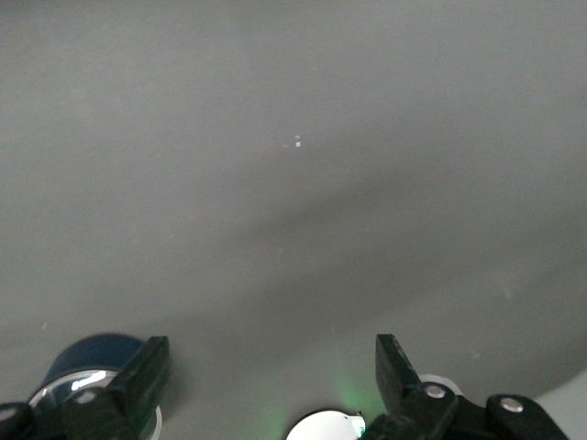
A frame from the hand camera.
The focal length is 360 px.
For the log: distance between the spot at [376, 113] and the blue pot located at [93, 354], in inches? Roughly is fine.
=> 21in
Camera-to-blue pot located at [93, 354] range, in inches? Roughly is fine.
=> 19in
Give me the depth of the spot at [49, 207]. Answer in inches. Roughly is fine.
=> 18in
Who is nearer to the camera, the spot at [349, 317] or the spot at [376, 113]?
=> the spot at [376, 113]
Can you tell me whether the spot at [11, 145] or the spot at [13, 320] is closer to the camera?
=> the spot at [11, 145]
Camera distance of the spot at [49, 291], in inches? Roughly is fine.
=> 19in
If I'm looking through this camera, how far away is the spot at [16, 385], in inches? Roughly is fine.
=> 21in
